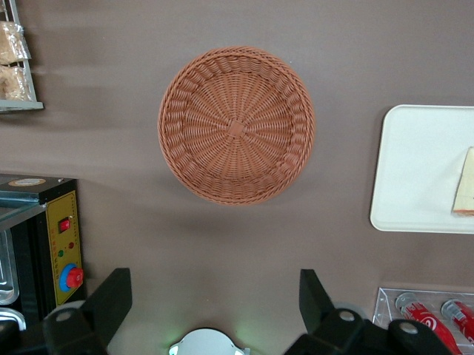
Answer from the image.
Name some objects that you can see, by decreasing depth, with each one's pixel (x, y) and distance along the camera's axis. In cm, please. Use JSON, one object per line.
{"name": "clear plastic bin", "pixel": [386, 310], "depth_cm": 67.6}
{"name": "red soda can", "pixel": [407, 303], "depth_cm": 65.0}
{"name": "white rectangular tray", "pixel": [423, 150], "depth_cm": 58.4}
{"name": "brown wicker basket", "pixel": [236, 125], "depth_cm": 57.5}
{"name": "black toaster oven", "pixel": [41, 269], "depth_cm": 53.5}

